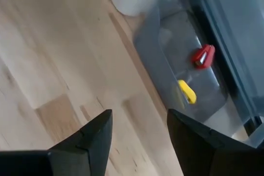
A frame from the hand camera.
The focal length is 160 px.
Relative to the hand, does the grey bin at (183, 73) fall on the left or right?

right

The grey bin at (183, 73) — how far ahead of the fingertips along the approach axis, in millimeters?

141 millimeters

